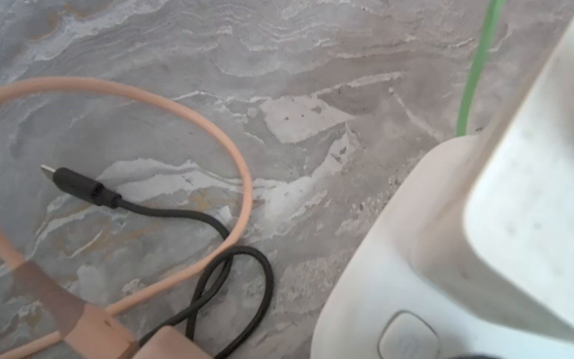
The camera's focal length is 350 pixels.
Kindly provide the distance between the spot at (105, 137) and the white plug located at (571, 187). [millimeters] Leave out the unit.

163

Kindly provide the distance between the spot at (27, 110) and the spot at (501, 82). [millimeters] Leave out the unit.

199

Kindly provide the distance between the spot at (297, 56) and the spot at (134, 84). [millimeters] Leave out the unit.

69

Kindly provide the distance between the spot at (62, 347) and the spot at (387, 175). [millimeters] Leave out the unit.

132

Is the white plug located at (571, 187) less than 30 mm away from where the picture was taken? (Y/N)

N

